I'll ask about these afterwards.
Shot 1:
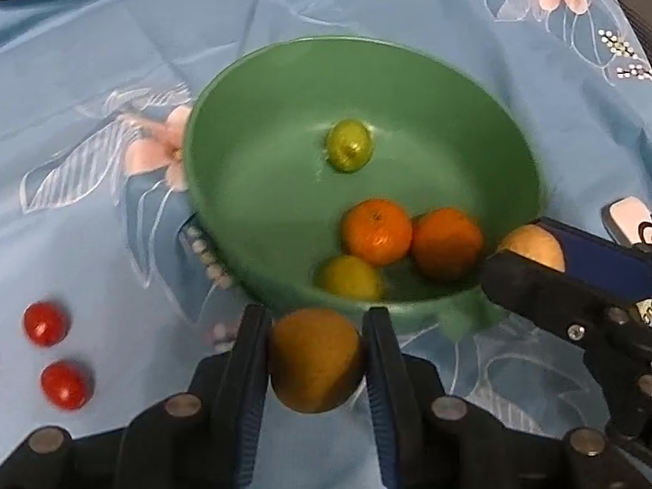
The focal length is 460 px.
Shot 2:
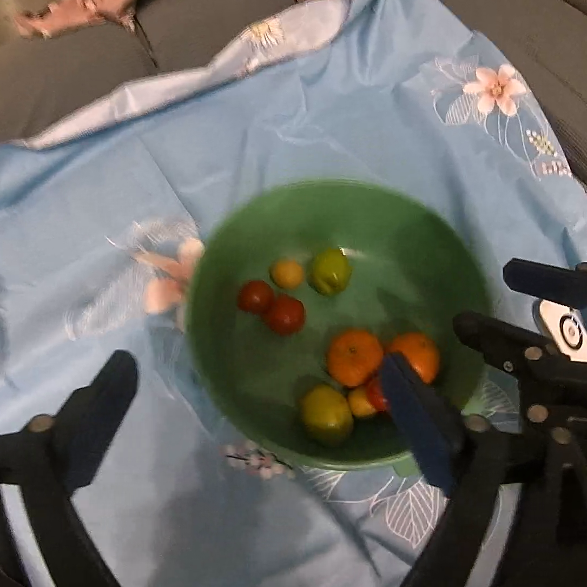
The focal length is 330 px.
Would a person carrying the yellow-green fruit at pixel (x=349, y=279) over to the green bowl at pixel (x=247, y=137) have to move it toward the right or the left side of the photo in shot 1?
left
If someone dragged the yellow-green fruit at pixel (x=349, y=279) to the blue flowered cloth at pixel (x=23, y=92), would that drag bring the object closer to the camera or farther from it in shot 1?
farther
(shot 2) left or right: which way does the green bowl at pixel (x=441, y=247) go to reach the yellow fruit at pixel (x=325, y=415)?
left
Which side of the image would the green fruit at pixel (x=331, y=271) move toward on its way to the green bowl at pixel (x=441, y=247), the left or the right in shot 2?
right
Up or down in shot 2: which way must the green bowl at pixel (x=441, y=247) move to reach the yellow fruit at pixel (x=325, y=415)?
down
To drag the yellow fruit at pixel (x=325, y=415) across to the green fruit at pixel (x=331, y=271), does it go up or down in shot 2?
up
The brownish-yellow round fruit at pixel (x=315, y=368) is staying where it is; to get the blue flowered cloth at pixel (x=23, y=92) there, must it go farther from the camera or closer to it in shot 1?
closer
